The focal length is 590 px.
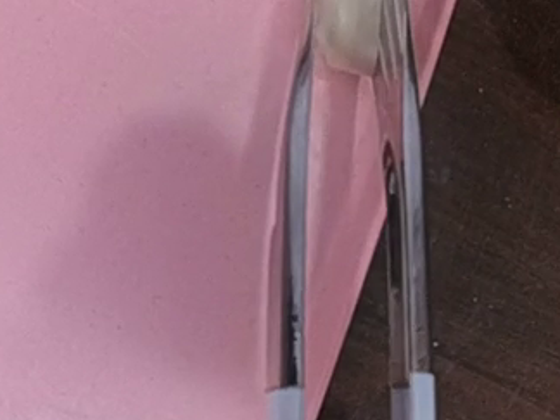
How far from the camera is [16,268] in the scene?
0.143 metres

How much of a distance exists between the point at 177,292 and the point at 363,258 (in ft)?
0.157

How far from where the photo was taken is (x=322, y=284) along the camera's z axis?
14.8 centimetres

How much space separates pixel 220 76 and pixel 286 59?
1.7 cm

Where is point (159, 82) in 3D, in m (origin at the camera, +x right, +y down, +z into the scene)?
(-0.031, -0.032, 0.145)

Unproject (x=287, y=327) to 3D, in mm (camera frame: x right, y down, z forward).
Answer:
(2, 29, 145)

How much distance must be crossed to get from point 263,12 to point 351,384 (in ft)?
0.332

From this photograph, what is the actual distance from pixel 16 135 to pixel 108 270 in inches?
1.69

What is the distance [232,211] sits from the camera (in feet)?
0.484

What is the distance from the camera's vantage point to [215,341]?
5.81 inches

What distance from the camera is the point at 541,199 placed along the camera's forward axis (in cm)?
15.6

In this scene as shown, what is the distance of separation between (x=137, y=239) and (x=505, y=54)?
113 mm

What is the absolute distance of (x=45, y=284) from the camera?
144 millimetres

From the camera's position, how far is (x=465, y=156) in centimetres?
15.4

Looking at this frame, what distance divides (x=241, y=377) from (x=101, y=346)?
0.123ft

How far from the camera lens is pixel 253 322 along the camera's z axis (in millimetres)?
148

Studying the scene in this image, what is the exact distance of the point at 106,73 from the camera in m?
0.144

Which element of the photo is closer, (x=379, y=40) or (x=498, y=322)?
(x=379, y=40)

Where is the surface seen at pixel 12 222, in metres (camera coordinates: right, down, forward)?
(-0.070, 0.003, 0.143)
